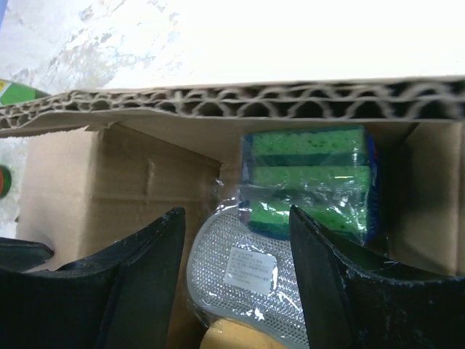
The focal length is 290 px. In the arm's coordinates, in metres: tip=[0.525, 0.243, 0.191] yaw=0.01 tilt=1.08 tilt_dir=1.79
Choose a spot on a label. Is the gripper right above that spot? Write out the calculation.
Label: at (249, 269)
Going straight down, the gripper lands at: (254, 215)
Error right in the image ~ -0.023 m
Error up in the image ~ -0.041 m
Image right, in the arm's axes = (cos(yaw), sin(yaw)) = (cos(0.01), sin(0.01)) = (1.000, 0.010)
Image up, in the arm's axes = (-sin(yaw), cos(yaw)) = (-0.010, 1.000)
Move = error right * image right + error up * image up = -0.023 * (1.000, 0.010) + (-0.041) * (-0.010, 1.000) = (-0.023, -0.041) m
New position = tip + move = (0.525, 0.243) + (-0.023, -0.041) = (0.502, 0.202) m
Distance to move = sqrt((-0.023)**2 + (-0.041)**2) = 0.047 m
Lined up (within 0.02 m)? 0.047 >= 0.02, so no
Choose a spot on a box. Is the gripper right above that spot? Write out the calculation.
Box: at (154, 150)
Going straight down, the gripper lands at: (254, 215)
Error right in the image ~ -0.081 m
Error up in the image ~ 0.051 m
Image right, in the arm's axes = (cos(yaw), sin(yaw)) = (cos(0.01), sin(0.01)) = (1.000, 0.010)
Image up, in the arm's axes = (-sin(yaw), cos(yaw)) = (-0.010, 1.000)
Move = error right * image right + error up * image up = -0.081 * (1.000, 0.010) + 0.051 * (-0.010, 1.000) = (-0.082, 0.050) m
New position = tip + move = (0.525, 0.243) + (-0.082, 0.050) = (0.443, 0.293) m
Distance to move = sqrt((-0.082)**2 + 0.050**2) = 0.096 m
Lined up (within 0.02 m)? 0.096 >= 0.02, so no
